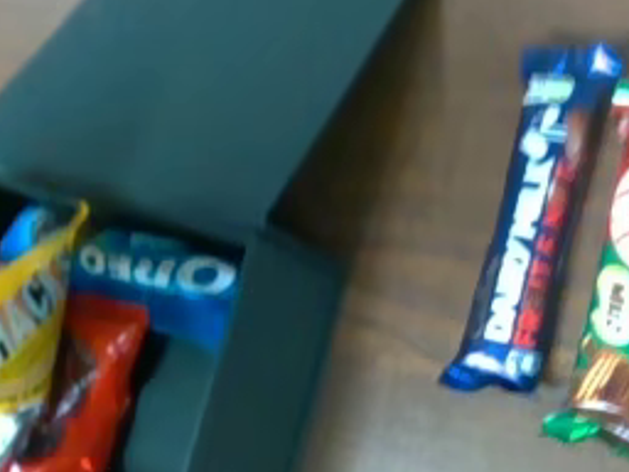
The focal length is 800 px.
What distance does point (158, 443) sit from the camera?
39.5 centimetres

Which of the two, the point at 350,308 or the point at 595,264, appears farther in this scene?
the point at 350,308

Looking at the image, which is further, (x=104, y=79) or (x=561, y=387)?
(x=104, y=79)

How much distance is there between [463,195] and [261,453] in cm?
14.3

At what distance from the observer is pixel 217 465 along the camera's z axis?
310mm

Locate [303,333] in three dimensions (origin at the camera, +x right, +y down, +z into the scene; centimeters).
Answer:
(-0.5, 4.3, 35.1)

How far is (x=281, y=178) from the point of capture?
31.1 centimetres

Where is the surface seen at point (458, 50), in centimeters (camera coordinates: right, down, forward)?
(6.6, -8.4, 37.7)

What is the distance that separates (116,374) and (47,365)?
0.038 meters

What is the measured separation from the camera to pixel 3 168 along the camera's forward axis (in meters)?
0.383

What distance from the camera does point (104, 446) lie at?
1.271 ft

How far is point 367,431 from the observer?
1.144 ft

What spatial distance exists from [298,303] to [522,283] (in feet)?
0.305

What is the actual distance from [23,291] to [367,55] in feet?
0.590

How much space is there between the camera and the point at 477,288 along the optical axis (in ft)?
1.074

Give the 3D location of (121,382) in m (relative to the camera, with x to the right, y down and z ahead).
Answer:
(-0.094, 0.072, 0.382)

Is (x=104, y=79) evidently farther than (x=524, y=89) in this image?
Yes

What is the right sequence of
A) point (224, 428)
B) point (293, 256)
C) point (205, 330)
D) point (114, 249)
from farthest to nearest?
point (114, 249), point (205, 330), point (293, 256), point (224, 428)

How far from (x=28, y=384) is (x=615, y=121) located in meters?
0.272

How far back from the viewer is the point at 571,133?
12.69 inches

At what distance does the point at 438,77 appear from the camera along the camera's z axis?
378 millimetres

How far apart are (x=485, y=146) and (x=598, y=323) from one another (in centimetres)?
9.9

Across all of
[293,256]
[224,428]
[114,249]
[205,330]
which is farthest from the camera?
[114,249]
